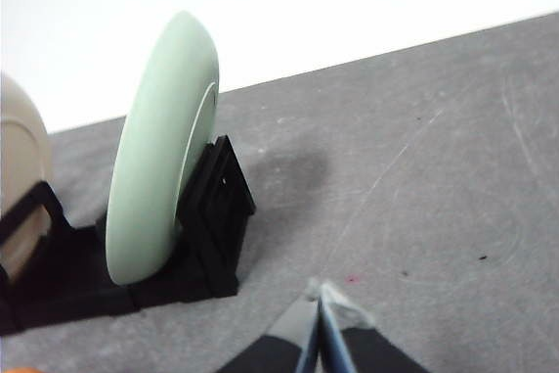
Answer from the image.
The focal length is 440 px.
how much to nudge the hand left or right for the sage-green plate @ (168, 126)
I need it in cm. 8.5 to the left
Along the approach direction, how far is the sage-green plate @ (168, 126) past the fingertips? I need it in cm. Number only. 13.4
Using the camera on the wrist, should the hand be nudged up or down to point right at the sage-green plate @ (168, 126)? up
